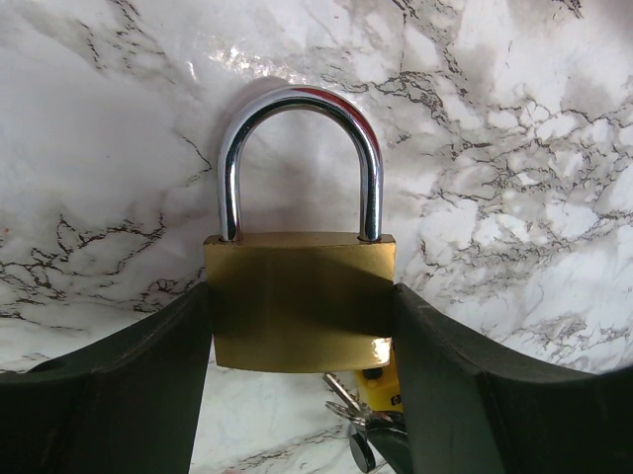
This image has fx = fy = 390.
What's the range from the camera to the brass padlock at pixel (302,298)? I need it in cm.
13.3 centimetres.

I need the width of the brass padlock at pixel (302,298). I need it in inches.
2.1 inches.

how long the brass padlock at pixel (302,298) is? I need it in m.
0.099 metres.

